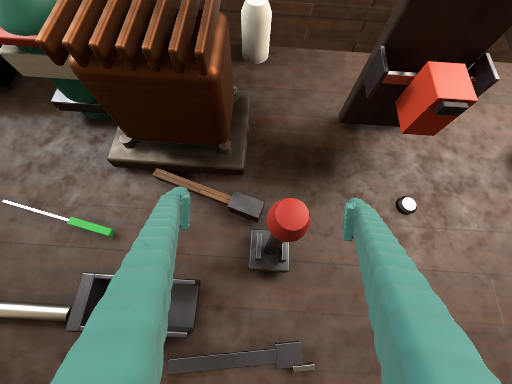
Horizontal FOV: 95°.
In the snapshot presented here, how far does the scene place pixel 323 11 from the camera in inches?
45.37

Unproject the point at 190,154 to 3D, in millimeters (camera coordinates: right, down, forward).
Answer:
(-190, -109, 683)

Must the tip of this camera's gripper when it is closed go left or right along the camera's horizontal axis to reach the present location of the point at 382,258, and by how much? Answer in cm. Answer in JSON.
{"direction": "right", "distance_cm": 5.9}

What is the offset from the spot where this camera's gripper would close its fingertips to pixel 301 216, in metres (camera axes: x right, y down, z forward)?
(0.040, 0.005, -0.026)

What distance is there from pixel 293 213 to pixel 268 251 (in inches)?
10.85

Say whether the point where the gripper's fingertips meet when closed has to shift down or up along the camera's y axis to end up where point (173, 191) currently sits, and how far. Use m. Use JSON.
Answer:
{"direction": "up", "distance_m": 0.024}

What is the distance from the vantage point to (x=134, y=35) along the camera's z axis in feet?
1.340

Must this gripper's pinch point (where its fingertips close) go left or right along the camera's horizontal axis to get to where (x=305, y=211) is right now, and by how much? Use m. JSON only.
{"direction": "right", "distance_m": 0.046}

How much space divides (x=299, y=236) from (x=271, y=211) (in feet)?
0.149

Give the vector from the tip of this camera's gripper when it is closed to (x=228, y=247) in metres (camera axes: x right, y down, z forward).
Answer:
(-0.088, 0.128, 0.338)

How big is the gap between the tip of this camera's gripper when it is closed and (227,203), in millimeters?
363

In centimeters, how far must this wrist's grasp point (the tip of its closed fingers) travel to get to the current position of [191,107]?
35.0

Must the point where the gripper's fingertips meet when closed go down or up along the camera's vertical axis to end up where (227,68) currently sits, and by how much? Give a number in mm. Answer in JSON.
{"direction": "up", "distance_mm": 315}

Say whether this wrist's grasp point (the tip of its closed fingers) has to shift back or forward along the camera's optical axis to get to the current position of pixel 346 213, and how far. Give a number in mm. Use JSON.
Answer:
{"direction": "back", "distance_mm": 42}

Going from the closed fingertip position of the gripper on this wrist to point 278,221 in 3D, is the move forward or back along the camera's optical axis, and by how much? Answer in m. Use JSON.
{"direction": "back", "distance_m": 0.027}

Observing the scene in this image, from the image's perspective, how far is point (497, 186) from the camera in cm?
73.0

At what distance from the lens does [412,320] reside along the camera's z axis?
0.082 metres

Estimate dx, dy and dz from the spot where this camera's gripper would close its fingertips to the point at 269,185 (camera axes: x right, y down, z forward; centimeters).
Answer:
(2.8, -4.3, 40.8)

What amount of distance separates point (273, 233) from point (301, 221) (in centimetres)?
4.3

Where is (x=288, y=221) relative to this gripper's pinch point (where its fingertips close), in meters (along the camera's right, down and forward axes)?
(0.025, 0.011, -0.028)
